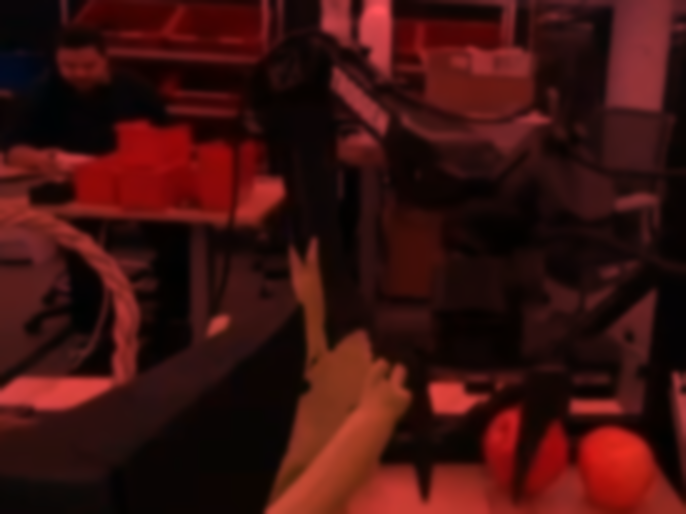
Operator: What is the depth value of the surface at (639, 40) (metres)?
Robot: Depth: 4.81 meters.
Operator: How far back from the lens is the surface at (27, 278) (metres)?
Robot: 3.98 meters from the camera.
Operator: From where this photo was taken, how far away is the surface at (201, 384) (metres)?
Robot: 0.08 meters, roughly.
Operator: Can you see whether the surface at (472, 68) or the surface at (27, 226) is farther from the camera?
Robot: The surface at (472, 68), it's more distant.
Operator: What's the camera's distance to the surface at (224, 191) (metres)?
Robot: Roughly 2.28 meters from the viewpoint.
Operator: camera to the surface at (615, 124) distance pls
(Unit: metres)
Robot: About 3.01 meters.
